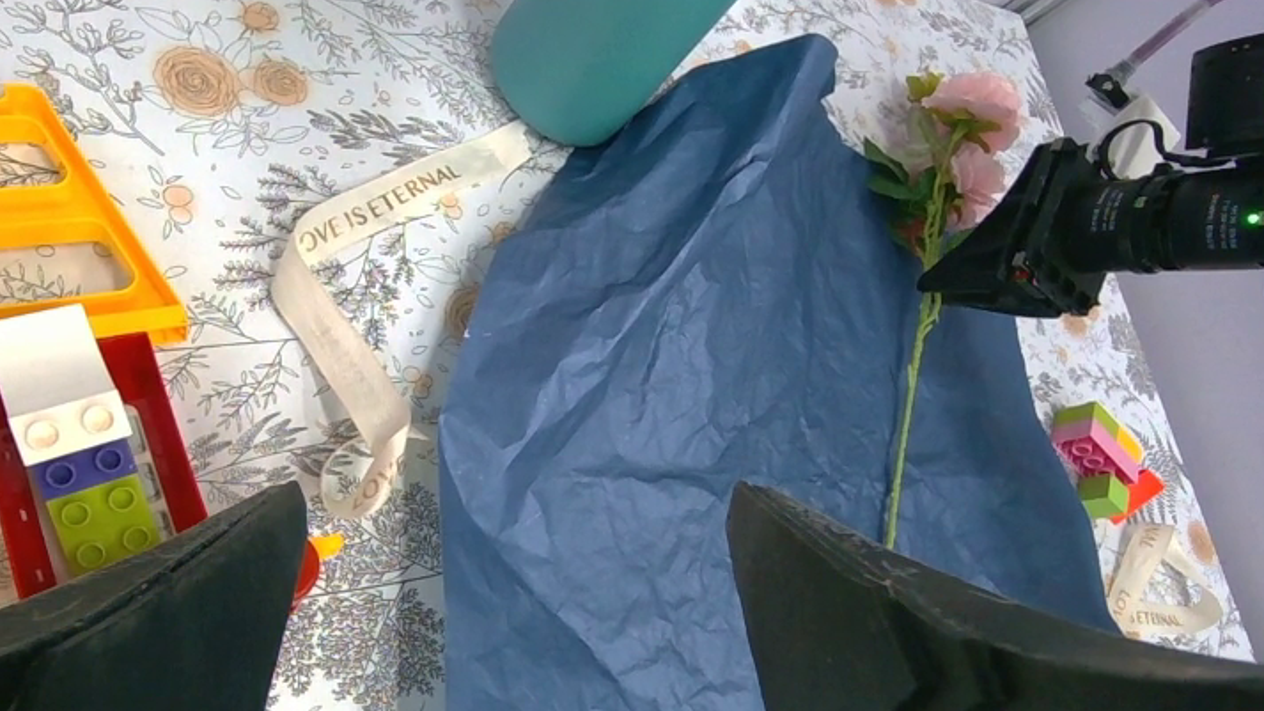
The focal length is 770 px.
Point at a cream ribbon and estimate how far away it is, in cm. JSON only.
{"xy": [1147, 619], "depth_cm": 62.4}
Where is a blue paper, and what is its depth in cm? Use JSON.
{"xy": [688, 344], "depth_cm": 44.9}
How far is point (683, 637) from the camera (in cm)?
41.2
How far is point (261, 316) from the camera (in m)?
0.36
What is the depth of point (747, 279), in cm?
48.3
